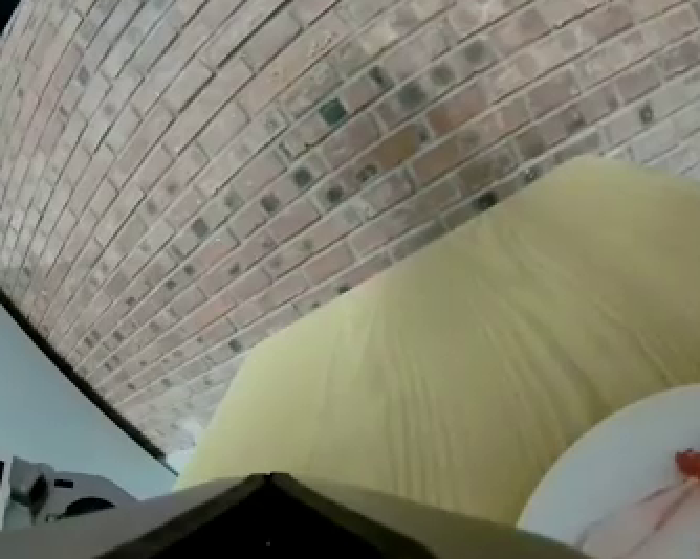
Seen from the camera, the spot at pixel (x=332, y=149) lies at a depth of 59 cm.
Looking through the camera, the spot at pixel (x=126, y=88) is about 53 cm away.
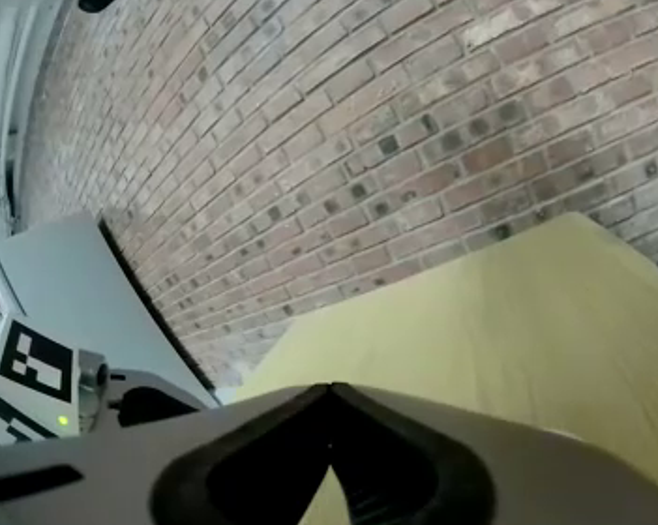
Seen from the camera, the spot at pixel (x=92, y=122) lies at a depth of 97 cm.
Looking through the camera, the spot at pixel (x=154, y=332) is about 126 cm away.
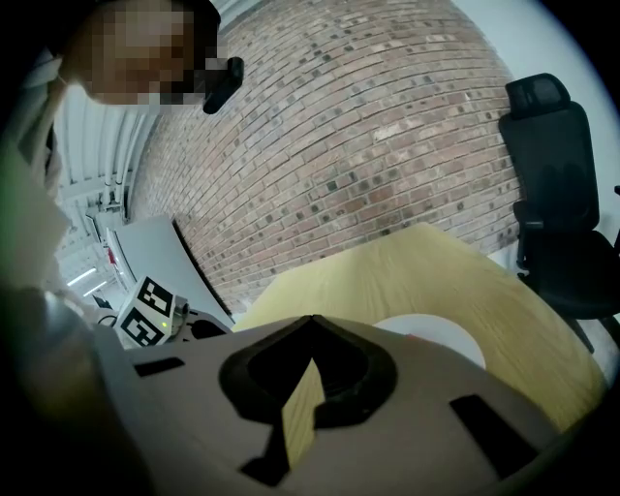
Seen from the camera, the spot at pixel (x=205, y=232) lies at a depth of 99 cm.
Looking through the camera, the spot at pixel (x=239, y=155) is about 69 cm away.
